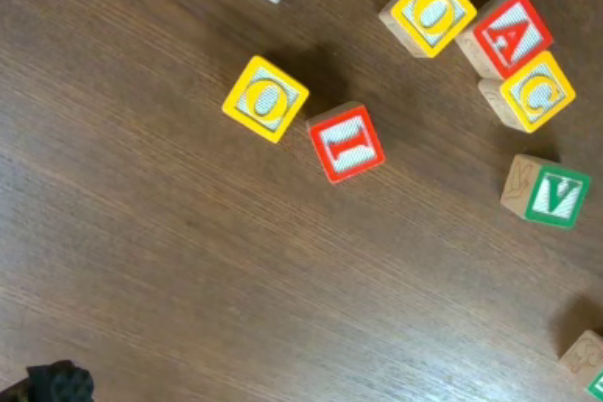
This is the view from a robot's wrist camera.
If the gripper must move toward the green-faced cube @ 546,190, should it shift left or right in this view?
Answer:
right
Which word, right or left, makes 'the green-faced cube @ 546,190 is not to the ___ of the gripper' false from the camera's view?
Answer:
right
